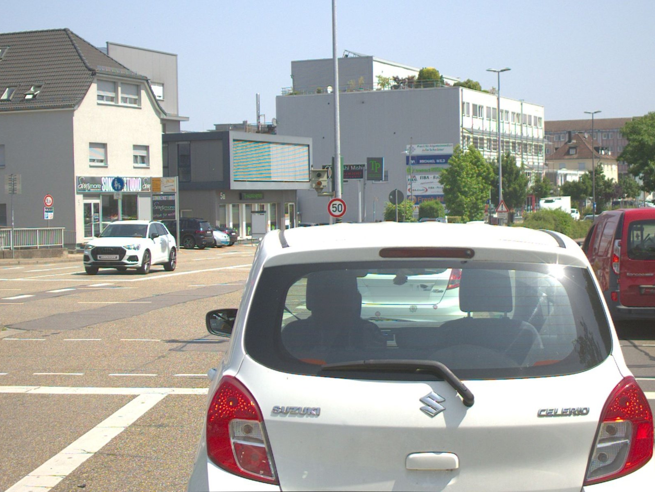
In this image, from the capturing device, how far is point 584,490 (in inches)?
172

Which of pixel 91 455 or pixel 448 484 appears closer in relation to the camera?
pixel 448 484

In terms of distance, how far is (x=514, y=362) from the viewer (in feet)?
15.7

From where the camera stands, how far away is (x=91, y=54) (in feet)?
258

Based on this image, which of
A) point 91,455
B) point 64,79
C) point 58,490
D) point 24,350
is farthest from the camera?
point 64,79

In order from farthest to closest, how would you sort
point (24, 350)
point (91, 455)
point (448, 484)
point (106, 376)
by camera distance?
point (24, 350) > point (106, 376) > point (91, 455) > point (448, 484)

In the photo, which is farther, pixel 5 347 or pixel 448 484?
pixel 5 347

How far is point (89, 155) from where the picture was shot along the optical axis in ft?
246

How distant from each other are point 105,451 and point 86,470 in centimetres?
75

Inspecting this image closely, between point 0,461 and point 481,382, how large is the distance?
16.7 feet

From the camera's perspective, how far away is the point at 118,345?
57.3ft

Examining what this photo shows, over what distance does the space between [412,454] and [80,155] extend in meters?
72.3

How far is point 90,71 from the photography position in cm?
7764

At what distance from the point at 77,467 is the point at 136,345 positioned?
8664 mm

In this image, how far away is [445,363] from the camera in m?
4.81

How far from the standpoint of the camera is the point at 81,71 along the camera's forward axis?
255ft

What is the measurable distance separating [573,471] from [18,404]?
8351 millimetres

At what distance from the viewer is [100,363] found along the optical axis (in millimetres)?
15246

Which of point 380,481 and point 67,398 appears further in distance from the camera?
point 67,398

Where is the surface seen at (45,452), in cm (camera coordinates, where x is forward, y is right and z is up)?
(932, -188, -137)

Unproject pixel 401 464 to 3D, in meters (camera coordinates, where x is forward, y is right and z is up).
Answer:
(4.38, 0.23, -0.67)

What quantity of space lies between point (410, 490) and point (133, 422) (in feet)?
22.1

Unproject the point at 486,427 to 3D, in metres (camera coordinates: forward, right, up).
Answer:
(4.37, 0.49, -0.56)
